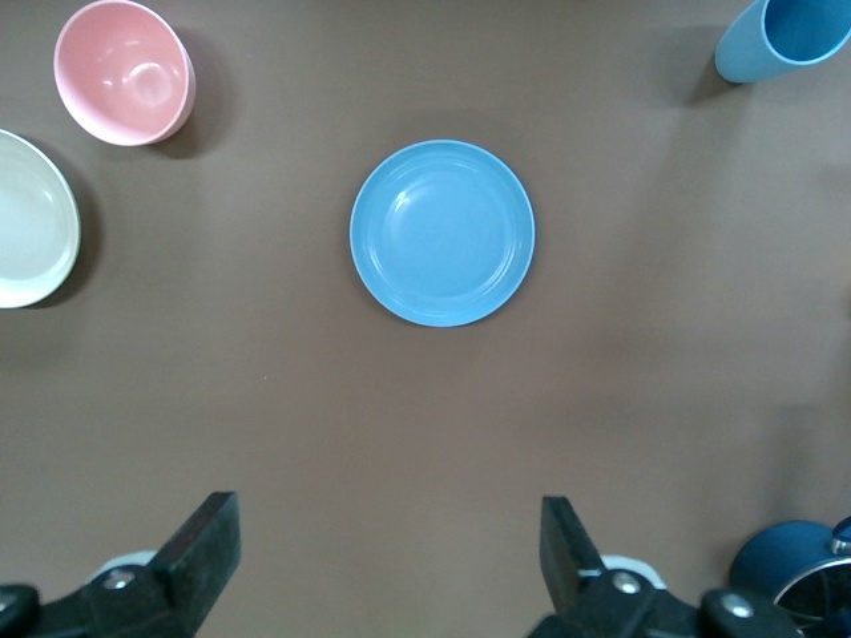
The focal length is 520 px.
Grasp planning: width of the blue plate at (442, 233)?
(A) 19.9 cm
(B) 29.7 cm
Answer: A
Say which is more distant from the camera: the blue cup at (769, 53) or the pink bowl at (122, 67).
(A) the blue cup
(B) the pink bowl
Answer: B
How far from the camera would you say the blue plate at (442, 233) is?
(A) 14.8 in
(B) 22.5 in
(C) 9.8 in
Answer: B
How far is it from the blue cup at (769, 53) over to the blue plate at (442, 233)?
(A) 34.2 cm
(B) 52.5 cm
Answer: A
